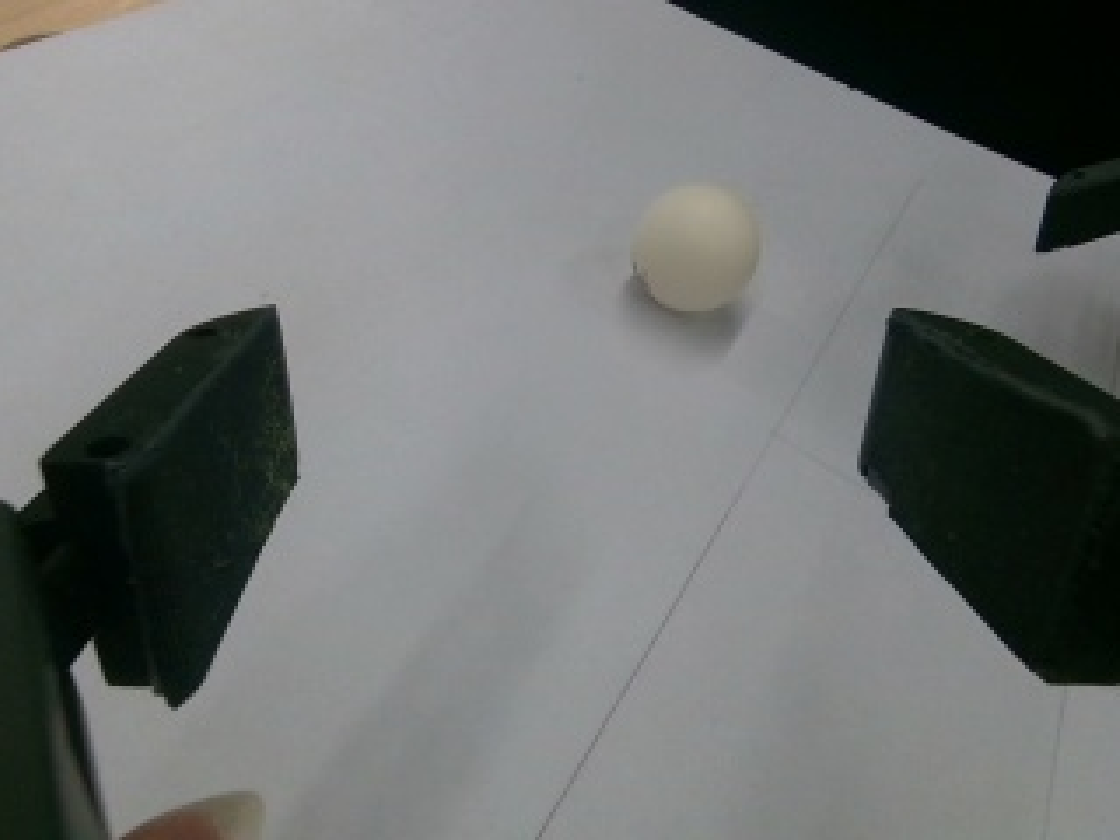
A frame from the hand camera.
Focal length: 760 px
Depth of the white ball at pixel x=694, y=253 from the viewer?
22 centimetres.
